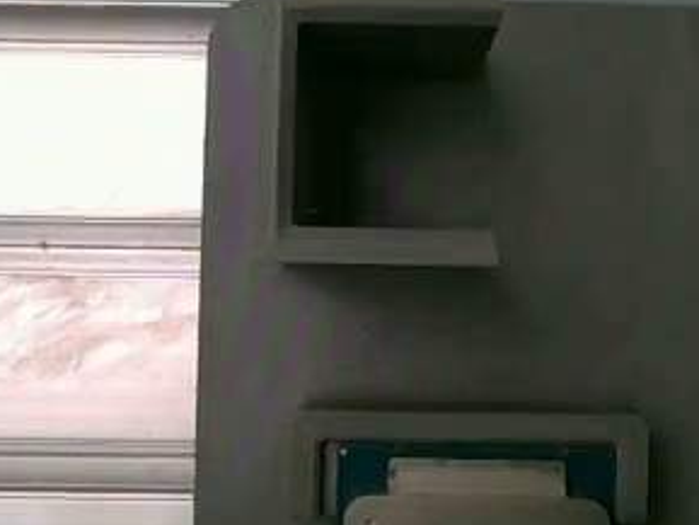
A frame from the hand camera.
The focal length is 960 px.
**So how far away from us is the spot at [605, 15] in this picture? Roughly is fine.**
17 centimetres

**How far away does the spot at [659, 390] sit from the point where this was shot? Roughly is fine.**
17 centimetres

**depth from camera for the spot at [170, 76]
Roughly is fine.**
18 centimetres

